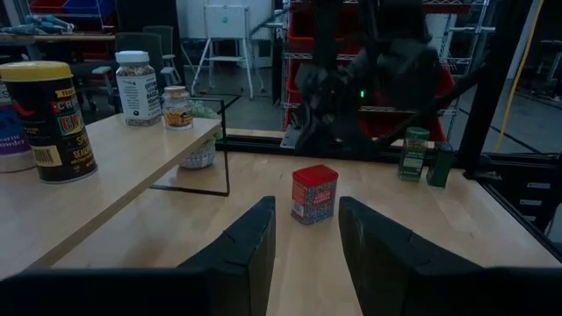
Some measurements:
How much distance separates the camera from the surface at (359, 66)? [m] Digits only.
0.399
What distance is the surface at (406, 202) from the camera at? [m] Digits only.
0.527
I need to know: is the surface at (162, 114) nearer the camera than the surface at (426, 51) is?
no
